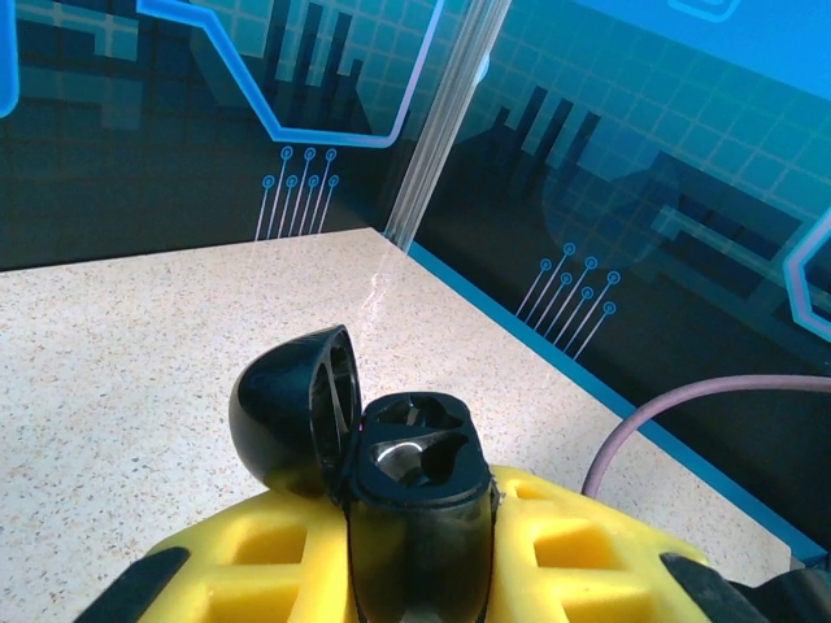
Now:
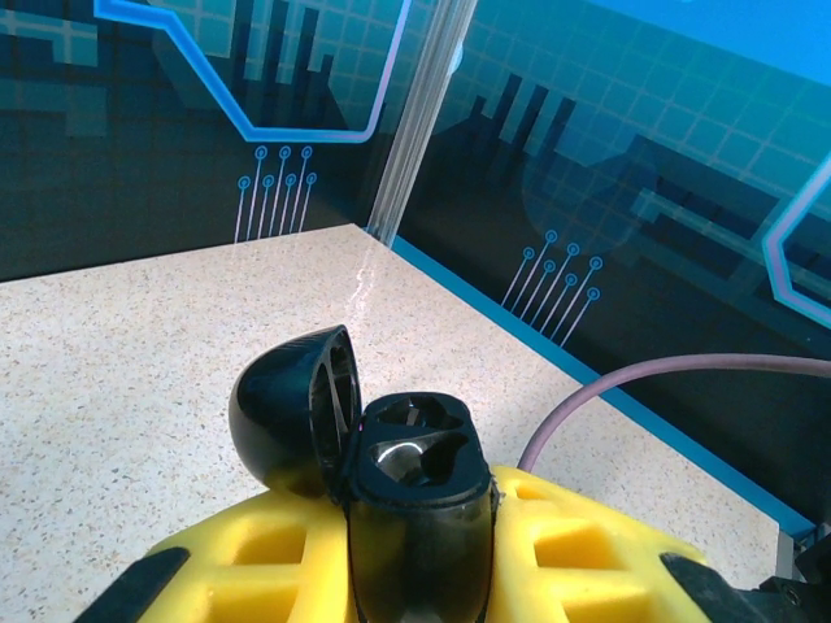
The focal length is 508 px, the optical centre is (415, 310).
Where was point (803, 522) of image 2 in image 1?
[814, 547]
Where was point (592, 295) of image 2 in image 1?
[608, 309]
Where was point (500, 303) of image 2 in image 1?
[514, 313]
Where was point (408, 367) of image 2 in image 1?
[424, 372]
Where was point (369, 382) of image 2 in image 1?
[385, 385]
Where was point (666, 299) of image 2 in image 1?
[683, 316]
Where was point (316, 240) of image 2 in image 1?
[334, 242]
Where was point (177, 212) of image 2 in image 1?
[201, 207]
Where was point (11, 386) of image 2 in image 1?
[35, 371]
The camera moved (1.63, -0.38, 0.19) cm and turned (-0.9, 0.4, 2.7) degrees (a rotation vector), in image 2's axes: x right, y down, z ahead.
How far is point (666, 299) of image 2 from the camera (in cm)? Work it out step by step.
In image 1: (683, 316)
Lens distortion: small
Without the rotation = (683, 316) rotated by (0.9, -0.4, -2.7) degrees = (678, 296)
Disparity in x = 678 - 666 = 12 px
Pixels from centre = 678 - 415 = 263 px
Depth = (focal length * move right - pixels from centre * move ahead) / disparity = (508 * 1.63 - 263 * 0.19) / 12 = (828.04 - 49.97) / 12 = 778.07 / 12 = 64.8 cm
